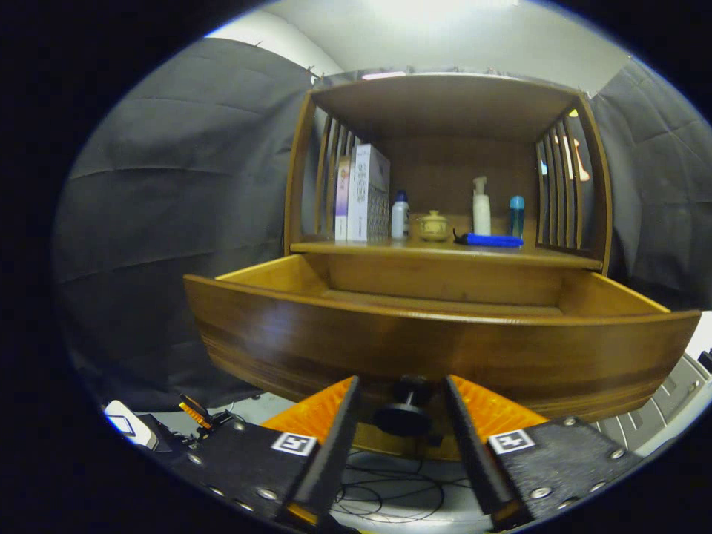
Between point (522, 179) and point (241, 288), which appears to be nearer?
point (241, 288)

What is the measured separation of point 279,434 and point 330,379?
0.11 metres

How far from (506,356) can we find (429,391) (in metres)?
0.06

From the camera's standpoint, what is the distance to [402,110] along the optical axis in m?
0.46

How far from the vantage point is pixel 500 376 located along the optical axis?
11.9cm

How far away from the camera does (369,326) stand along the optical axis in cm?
14.4

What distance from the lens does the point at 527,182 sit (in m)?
0.52

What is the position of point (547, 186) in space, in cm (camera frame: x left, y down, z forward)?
(-46.1, -24.3, 43.2)

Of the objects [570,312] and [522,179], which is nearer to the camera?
[570,312]

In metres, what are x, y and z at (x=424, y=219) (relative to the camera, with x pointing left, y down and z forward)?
(-0.157, -0.130, 0.542)

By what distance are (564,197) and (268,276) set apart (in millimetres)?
613

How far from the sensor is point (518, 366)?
0.369 ft

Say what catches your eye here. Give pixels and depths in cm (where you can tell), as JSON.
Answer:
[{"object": "light floor", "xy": [402, 503]}, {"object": "pale ceiling", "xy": [439, 34]}, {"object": "white appliance", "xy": [699, 379]}, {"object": "wooden cabinet", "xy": [449, 104], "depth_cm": 39.5}]

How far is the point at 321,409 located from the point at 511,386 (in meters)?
0.12

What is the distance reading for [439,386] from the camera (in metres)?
0.14

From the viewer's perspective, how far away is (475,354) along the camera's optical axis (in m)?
0.12

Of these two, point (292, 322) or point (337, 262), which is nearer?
point (292, 322)

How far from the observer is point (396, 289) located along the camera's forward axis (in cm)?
46.7
